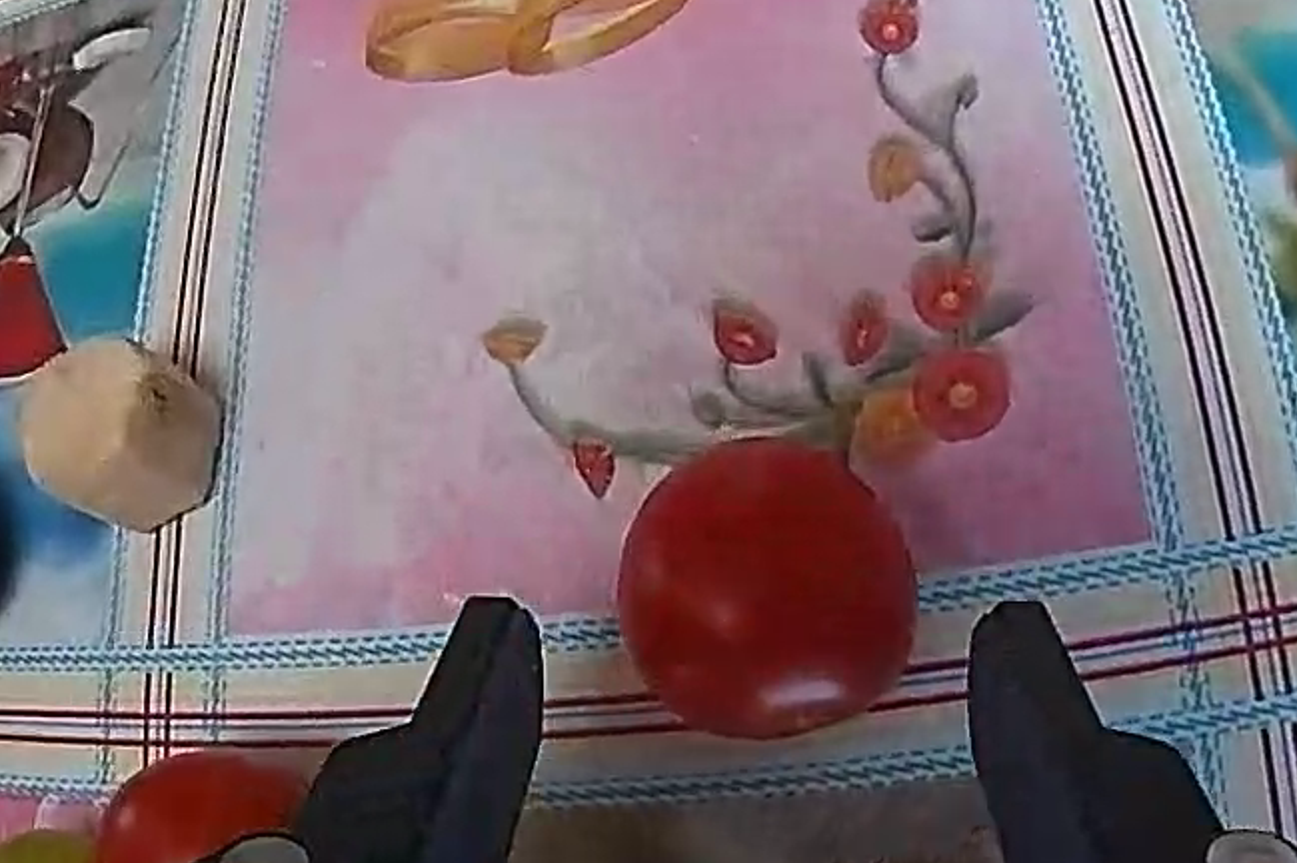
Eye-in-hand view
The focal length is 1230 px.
the shiny red tomato seen at 766,576 width across: 31 mm
